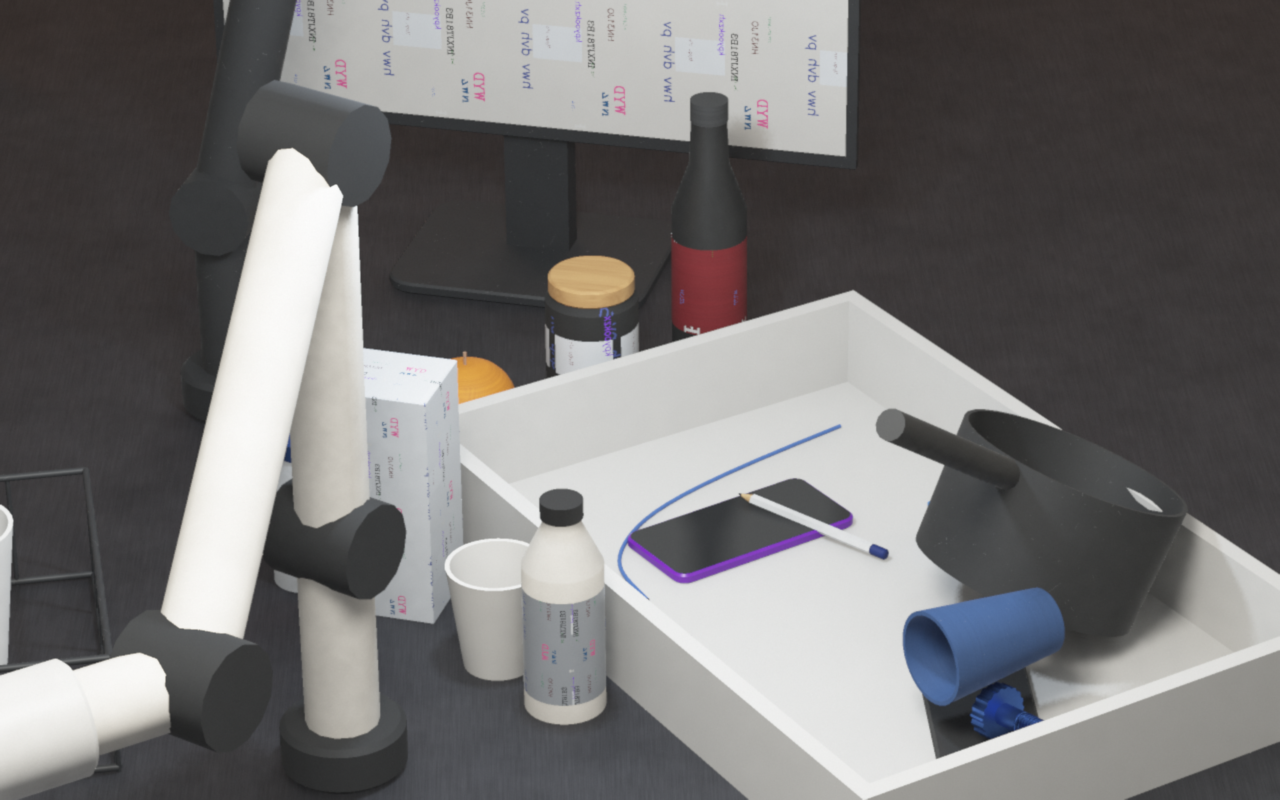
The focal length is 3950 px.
Q1. I want to know how far the pot seen at 1041,517 is from the surface at 535,250. Roughly is fine. Tell me briefly.
A1. They're about 0.8 m apart.

Q2. Pick the nearer of the surface at 573,145 and the pot seen at 1041,517. Tell me briefly.
A2. The pot seen at 1041,517, I think.

Q3. What's the length of the vector from the cup seen at 979,641 to the jar seen at 589,314? Roughly is fine. Tell me briefly.
A3. Around 0.5 m, point to point.

Q4. ok so the surface at 535,250 and the cup seen at 979,641, which one is further away from the camera in this shot
Tell me briefly.
A4. Looks like the surface at 535,250.

Q5. What's the distance between the surface at 697,476 and the bolt seen at 1000,711? Roughly is fine. Tell me briefly.
A5. About 0.4 m, straight-line.

Q6. Which has the larger distance to the camera, the surface at 820,750 or the jar seen at 589,314? Tell me briefly.
A6. the jar seen at 589,314

